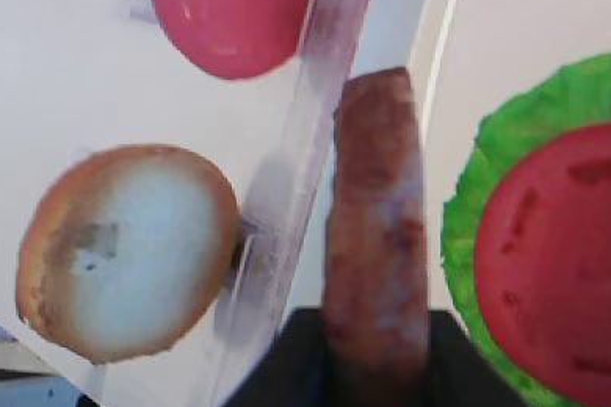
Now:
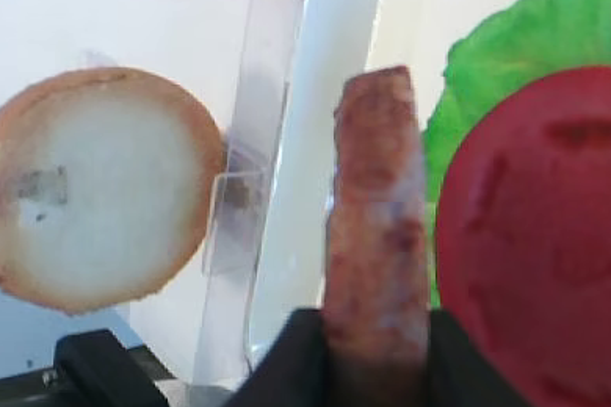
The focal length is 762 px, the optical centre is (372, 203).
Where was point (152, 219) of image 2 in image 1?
[177, 281]
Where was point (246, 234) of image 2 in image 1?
[256, 294]
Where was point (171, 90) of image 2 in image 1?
[207, 166]
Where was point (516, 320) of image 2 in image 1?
[548, 316]
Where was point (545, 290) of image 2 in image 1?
[573, 289]
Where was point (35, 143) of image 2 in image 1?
[98, 200]
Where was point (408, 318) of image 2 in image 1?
moved
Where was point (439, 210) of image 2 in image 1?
[477, 240]
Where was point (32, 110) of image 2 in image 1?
[99, 171]
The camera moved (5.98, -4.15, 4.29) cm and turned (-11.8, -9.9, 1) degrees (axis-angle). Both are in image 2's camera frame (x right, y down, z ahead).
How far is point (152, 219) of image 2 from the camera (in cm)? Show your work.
Match in image 1: (177, 281)
Lens distortion: small
Corrected for the turn = (177, 281) rotated by (11.8, 9.9, -1) degrees = (313, 125)
Disparity in x = 313 - 152 = 161 px
Pixels from centre = 313 - 372 = -59 px
Depth = (focal length * move right - pixels from centre * move ahead) / disparity = (762 * 5.98 - (-59) * 4.29) / 161 = (4556.76 - (-253.11)) / 161 = 4809.87 / 161 = 29.9 cm
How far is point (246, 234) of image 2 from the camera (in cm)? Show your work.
Match in image 1: (256, 294)
Lens distortion: small
Corrected for the turn = (256, 294) rotated by (11.8, 9.9, -1) degrees = (389, 137)
Disparity in x = 389 - 246 = 143 px
Pixels from centre = 389 - 372 = 17 px
Depth = (focal length * move right - pixels from centre * move ahead) / disparity = (762 * 5.98 - 17 * 4.29) / 143 = (4556.76 - 72.93) / 143 = 4483.83 / 143 = 31.4 cm
